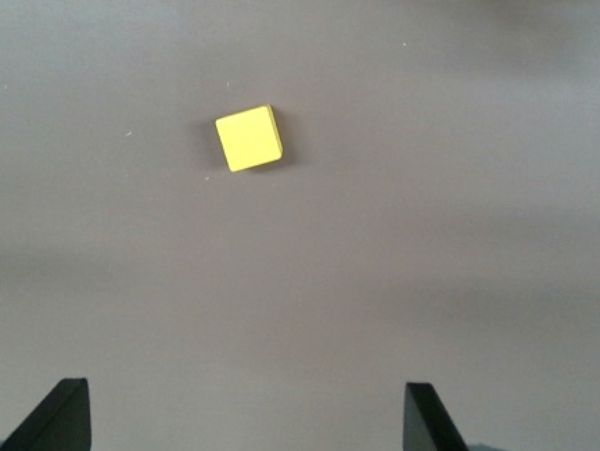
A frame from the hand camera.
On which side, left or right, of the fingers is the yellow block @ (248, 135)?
Left
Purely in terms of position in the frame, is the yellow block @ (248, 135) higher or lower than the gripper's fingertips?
Higher
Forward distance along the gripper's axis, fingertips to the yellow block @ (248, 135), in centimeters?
33.6 cm
